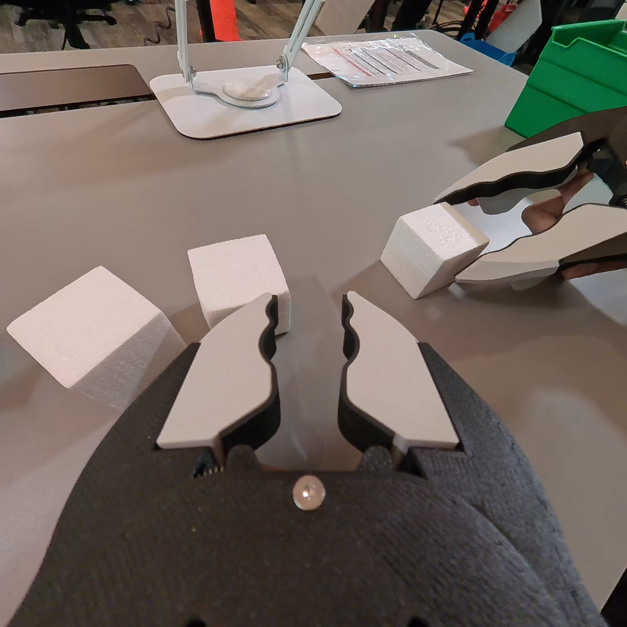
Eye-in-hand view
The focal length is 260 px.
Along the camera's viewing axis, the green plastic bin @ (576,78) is 317 mm out.
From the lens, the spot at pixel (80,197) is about 236 mm away.
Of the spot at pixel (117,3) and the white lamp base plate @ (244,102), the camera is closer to the white lamp base plate @ (244,102).
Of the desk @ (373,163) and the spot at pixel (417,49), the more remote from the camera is the spot at pixel (417,49).
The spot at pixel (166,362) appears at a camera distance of 161 mm.
